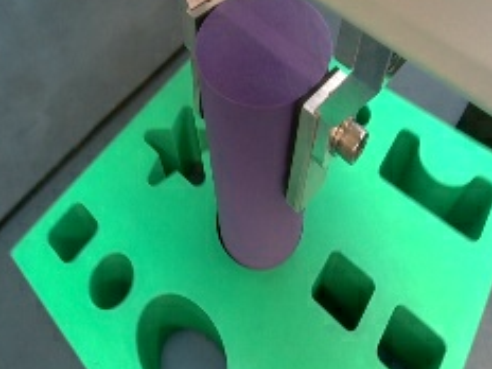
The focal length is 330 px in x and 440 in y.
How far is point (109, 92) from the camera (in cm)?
30.5
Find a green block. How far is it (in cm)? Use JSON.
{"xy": [359, 344], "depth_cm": 16.7}
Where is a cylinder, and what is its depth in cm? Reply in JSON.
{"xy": [257, 56], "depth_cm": 11.8}
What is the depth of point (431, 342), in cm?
17.2
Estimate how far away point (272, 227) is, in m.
0.157
